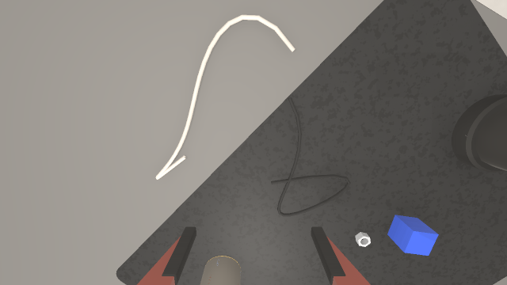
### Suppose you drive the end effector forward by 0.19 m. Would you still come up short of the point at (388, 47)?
no

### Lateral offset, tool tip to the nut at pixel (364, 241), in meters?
It's 0.154 m to the right.

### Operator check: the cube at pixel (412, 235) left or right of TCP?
The answer is right.

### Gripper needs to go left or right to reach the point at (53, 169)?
Looks like left.

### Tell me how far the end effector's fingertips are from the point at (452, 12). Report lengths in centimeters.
Estimated at 29.5 cm.

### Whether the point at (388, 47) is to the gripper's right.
yes

